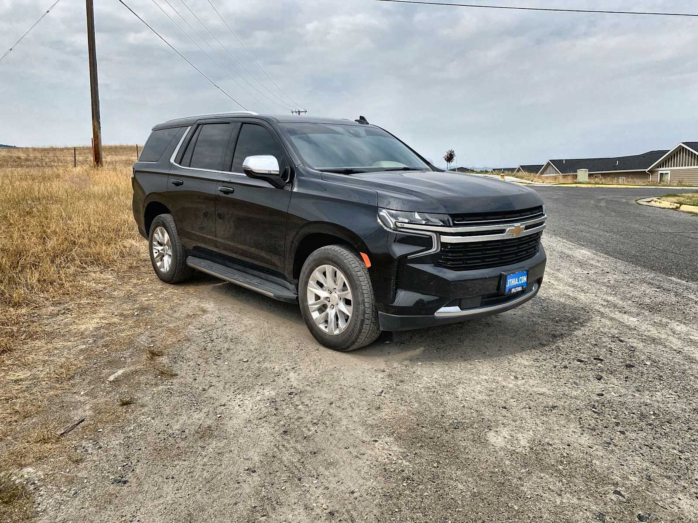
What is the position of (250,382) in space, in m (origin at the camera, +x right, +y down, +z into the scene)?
(-0.69, 0.86, 3.67)

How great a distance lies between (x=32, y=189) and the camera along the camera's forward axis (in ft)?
39.7

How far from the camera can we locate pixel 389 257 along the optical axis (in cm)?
369

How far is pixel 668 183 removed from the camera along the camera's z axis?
4269 centimetres

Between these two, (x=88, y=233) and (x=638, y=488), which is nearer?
(x=638, y=488)

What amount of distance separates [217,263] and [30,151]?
49673mm

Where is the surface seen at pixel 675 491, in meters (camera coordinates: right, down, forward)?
(1.53, 1.08, 2.44)

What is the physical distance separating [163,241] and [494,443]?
4.76 m

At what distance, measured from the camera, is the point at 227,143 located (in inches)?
211

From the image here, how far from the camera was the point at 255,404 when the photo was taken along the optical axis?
3.36 meters

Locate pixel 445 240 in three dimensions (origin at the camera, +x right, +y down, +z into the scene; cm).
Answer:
(67, -15, 364)

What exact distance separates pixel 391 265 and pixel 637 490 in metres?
1.95

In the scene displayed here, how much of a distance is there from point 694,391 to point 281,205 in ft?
11.0

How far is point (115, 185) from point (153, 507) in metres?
14.0

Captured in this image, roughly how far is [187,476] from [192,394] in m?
0.94

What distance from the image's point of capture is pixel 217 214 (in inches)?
209

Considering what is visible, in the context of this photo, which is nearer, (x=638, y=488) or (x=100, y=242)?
(x=638, y=488)

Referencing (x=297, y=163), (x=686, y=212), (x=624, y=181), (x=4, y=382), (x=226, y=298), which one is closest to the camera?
(x=4, y=382)

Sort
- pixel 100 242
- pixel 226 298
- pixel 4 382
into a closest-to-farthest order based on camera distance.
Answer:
pixel 4 382
pixel 226 298
pixel 100 242

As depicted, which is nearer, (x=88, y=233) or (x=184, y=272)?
(x=184, y=272)

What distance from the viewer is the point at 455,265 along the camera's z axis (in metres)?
3.71

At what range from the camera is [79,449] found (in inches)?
113

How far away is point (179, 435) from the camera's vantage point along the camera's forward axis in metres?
3.01
